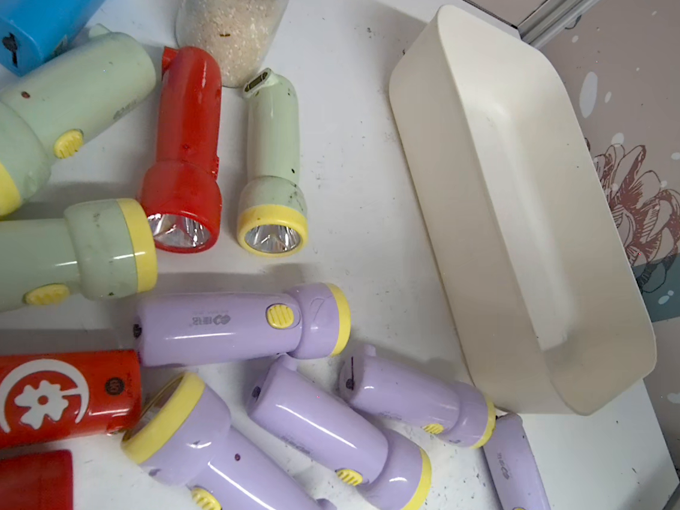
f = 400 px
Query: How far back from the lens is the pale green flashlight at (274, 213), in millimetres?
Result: Approx. 241 millimetres.
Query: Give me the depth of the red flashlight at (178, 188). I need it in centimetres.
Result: Approx. 21.2 centimetres.
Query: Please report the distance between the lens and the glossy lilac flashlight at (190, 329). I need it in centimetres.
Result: Approx. 20.1 centimetres.
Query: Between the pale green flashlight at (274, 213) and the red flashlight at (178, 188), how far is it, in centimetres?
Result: Approx. 5.6 centimetres.
